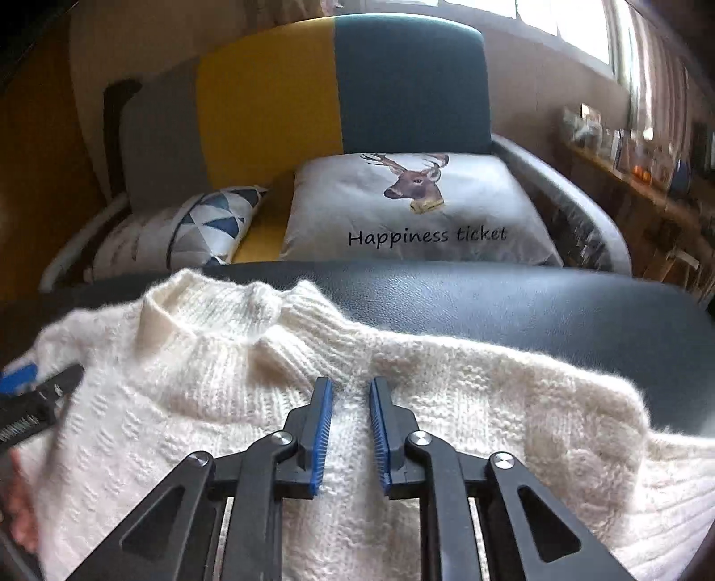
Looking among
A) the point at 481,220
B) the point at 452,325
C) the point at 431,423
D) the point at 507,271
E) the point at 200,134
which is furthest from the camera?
the point at 200,134

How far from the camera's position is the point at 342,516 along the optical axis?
8.7cm

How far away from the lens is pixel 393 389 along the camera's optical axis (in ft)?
0.395

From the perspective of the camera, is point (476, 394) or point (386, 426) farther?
point (476, 394)

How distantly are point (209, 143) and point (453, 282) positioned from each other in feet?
2.402

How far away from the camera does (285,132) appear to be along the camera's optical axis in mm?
556

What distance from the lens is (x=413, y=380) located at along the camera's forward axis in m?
0.120

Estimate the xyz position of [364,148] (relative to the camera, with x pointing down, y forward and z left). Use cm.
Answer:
(-39.0, 57.2, -3.4)

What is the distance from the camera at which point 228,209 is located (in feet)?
1.770

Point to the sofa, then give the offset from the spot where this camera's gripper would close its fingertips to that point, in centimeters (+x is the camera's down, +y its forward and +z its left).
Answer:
(339, 89), offset (-55.3, 35.7, 2.6)

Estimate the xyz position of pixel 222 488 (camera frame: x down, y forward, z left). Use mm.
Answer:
(51, 62, 37)

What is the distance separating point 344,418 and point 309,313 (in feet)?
0.192

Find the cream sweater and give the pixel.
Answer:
(285, 402)

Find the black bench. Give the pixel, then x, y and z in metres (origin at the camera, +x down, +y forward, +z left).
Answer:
(536, 309), at (-0.002, 0.163, -0.131)

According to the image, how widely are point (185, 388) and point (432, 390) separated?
12.5 centimetres

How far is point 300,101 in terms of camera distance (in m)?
0.506

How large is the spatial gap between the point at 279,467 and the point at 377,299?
13.2cm

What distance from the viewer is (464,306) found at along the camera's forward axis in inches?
6.73

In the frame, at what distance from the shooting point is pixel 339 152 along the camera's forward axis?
1.914ft

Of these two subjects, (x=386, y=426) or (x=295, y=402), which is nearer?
(x=386, y=426)
